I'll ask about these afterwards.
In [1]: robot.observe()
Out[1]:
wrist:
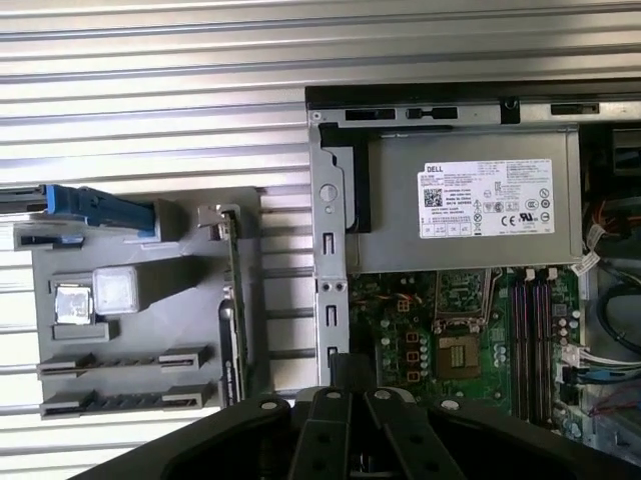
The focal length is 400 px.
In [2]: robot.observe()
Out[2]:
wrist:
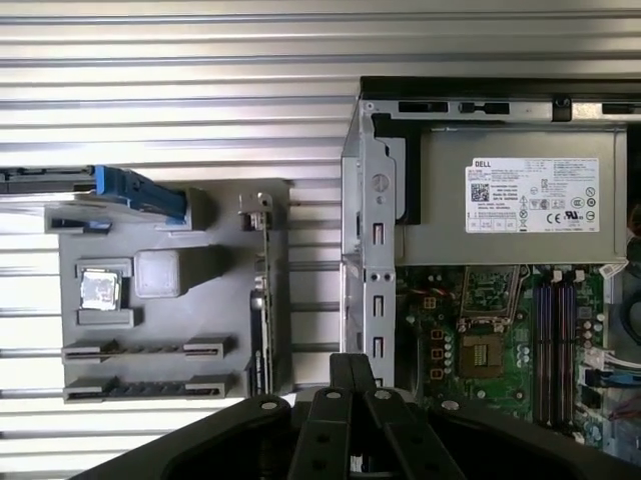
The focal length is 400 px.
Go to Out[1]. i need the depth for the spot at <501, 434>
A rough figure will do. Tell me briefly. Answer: 92 millimeters or so.
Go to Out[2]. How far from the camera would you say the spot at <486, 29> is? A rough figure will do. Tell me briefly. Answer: 372 millimeters or so.
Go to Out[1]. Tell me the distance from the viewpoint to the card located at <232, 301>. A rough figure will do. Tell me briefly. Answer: 306 millimeters.
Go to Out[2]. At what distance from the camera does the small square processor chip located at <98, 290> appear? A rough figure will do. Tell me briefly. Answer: Close to 360 millimeters.
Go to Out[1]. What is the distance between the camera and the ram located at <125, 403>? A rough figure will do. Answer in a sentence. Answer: It's about 361 millimeters away.
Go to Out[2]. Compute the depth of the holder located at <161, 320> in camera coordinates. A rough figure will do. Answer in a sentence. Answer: It's 372 millimeters away.
